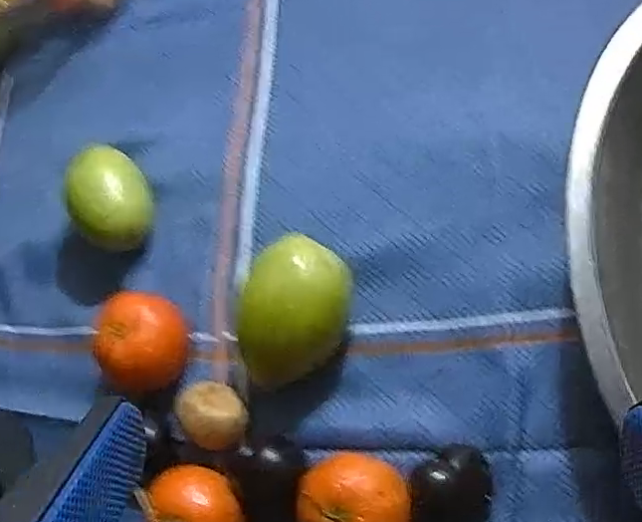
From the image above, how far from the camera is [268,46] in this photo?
0.27m

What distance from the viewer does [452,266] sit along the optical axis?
0.21 m

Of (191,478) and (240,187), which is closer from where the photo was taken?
(191,478)

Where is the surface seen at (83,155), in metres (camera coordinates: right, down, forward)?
(-0.105, -0.045, 0.251)

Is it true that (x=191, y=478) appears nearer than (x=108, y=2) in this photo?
Yes

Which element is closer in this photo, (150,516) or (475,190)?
(150,516)

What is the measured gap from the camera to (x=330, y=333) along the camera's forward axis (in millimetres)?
197

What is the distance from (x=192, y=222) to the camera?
0.26 m

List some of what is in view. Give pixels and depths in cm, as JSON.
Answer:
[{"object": "blue checked tablecloth", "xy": [429, 109], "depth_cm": 22.7}, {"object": "small kiwi", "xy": [211, 414], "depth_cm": 20.5}]

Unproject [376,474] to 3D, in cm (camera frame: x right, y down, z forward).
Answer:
(1.6, 6.4, 17.4)

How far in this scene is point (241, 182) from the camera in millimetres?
252

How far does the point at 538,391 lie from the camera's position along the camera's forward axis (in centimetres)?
18.2

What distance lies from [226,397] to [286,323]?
4.1cm

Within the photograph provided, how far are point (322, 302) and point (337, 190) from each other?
5.6 cm

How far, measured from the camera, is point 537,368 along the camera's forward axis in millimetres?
184

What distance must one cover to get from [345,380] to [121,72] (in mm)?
209

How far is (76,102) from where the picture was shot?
31.6 cm

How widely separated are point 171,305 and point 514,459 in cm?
13.6
